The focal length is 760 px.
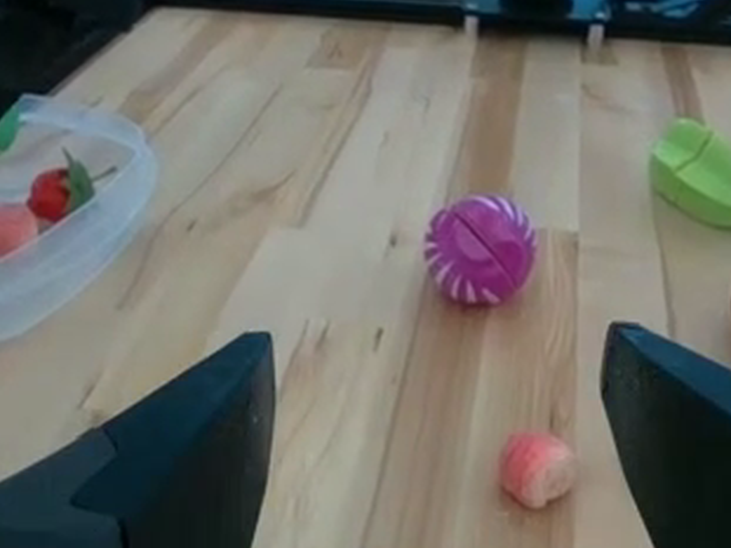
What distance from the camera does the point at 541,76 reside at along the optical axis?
592 mm

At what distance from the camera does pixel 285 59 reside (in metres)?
0.626

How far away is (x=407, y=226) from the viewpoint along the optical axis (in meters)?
0.442

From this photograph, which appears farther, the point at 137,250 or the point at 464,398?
the point at 137,250

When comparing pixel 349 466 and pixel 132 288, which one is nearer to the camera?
pixel 349 466

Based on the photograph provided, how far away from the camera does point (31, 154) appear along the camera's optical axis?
47.6cm

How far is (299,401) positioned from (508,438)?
92 millimetres

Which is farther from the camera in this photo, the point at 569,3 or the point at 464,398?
the point at 569,3

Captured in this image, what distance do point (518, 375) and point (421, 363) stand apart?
44 millimetres

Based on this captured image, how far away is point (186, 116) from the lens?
55.4cm

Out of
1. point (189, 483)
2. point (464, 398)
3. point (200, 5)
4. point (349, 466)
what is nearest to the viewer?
point (189, 483)

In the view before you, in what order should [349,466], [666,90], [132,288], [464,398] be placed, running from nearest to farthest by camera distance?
[349,466] < [464,398] < [132,288] < [666,90]

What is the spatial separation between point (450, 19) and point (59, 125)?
37.0 centimetres

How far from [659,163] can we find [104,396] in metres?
0.330

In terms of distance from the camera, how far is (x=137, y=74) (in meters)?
0.611

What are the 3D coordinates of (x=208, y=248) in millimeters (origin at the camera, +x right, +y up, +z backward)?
(-89, 15, -431)

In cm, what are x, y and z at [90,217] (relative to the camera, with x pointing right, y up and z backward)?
(-13.5, 2.8, -37.2)

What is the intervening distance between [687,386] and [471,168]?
1.368ft

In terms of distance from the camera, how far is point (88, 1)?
0.326m

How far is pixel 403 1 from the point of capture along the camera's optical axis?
0.683m

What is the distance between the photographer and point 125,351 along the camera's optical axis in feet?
1.210

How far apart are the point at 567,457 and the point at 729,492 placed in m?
0.225

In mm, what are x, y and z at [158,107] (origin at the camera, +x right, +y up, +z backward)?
(-155, 126, -565)
